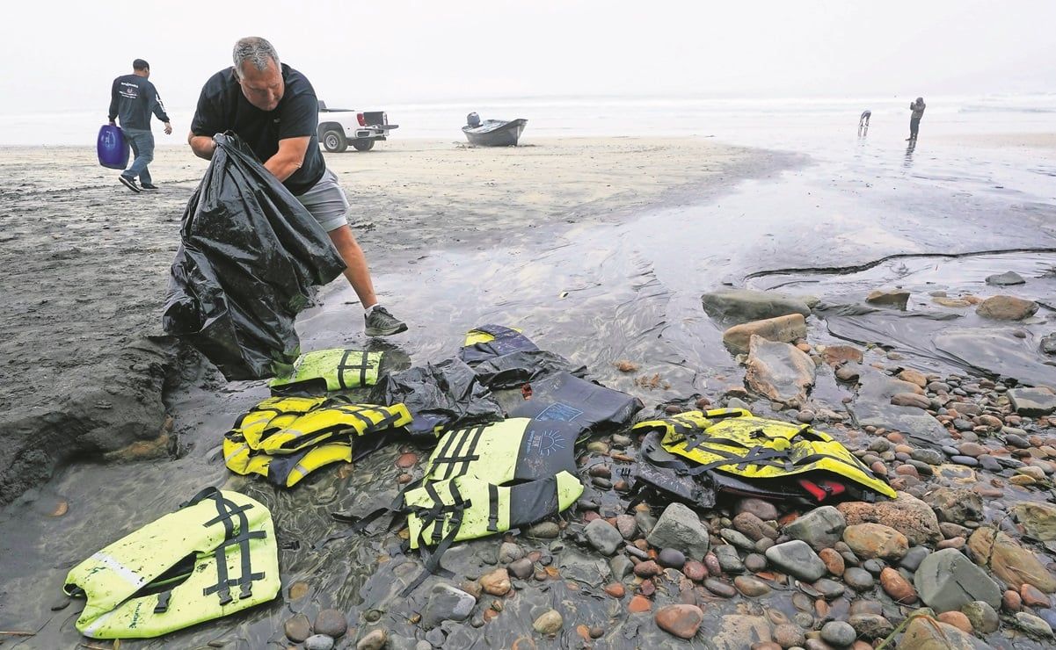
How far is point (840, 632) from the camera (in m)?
1.63
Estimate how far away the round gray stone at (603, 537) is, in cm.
202.5
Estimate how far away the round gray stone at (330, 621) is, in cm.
172.6
